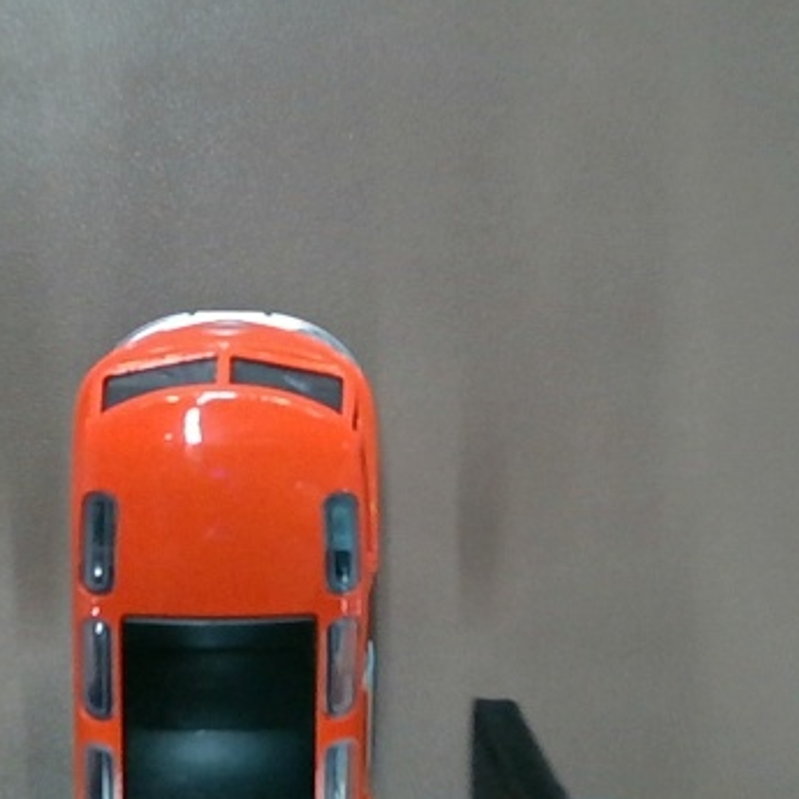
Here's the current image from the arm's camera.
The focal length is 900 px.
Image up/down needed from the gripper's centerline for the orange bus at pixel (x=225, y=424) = Up.
